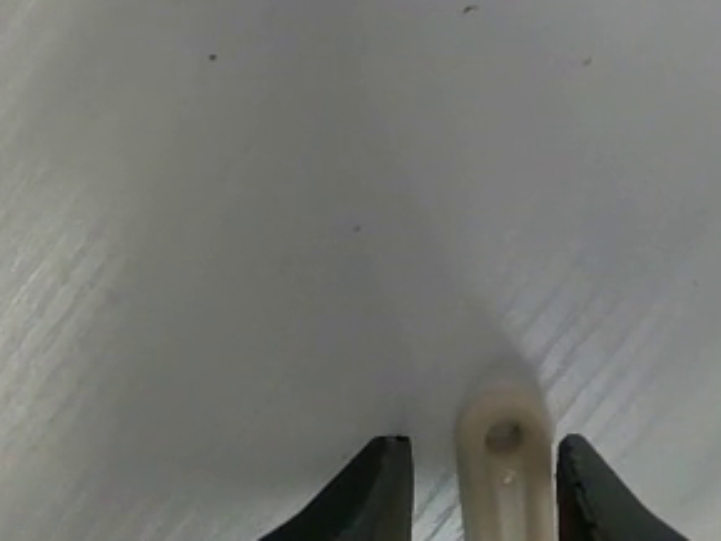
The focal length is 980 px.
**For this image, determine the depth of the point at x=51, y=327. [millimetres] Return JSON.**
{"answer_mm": 139}

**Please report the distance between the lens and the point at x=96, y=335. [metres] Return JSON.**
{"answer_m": 0.140}

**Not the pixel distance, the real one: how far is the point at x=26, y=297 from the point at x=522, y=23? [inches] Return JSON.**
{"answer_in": 3.1}

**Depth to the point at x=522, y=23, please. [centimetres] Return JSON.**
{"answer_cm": 13.6}

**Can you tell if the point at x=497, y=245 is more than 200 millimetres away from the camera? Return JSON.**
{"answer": false}

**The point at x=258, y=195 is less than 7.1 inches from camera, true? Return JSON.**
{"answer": true}

